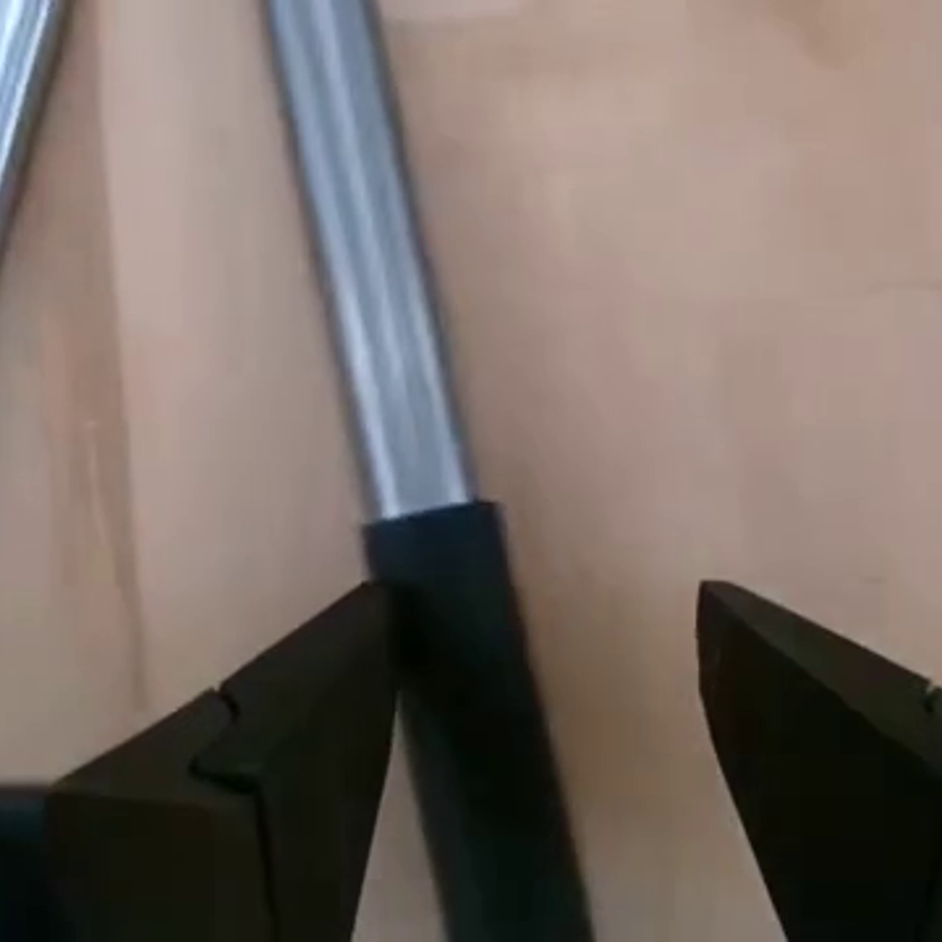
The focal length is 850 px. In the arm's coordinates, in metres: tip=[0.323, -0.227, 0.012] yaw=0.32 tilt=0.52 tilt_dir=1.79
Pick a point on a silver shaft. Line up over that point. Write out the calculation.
Silver shaft: at (328, 51)
Where the gripper would land: (539, 629)
Offset right in the image ≈ -0.030 m
Offset up in the image ≈ 0.080 m
Image right, in the arm's axes = (cos(yaw), sin(yaw)) = (cos(0.32), sin(0.32)) = (0.949, 0.315)
Image up, in the arm's axes = (-sin(yaw), cos(yaw)) = (-0.315, 0.949)
Move = offset right × image right + offset up × image up = -0.030 × (0.949, 0.315) + 0.080 × (-0.315, 0.949) = (-0.054, 0.066) m
Target = tip + move = (0.323, -0.227) + (-0.054, 0.066) = (0.269, -0.161) m
Distance to move = √((-0.054)² + 0.066²) = 0.085 m
Lined up before the move (within 0.02 m)? 0.085 ≥ 0.02, so no
